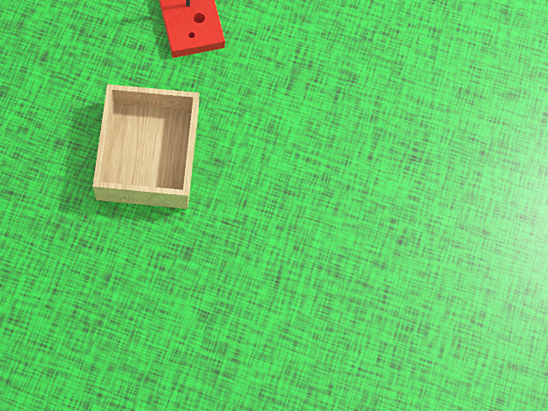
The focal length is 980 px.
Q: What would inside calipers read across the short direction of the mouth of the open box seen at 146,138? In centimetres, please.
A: 7
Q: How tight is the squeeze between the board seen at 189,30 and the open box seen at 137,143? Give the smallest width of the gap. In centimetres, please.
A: 4
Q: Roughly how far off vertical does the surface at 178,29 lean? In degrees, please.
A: 90
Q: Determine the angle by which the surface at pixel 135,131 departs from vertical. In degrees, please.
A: 90
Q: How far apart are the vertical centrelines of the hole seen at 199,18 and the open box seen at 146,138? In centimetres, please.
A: 13
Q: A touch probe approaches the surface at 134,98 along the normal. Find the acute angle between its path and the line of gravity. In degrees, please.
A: 90
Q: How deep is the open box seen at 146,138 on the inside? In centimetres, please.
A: 3
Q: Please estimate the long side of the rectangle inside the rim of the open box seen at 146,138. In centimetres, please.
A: 8
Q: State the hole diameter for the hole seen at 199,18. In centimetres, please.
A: 1
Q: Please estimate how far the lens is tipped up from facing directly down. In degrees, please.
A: 20
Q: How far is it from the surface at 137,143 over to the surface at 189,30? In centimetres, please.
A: 11
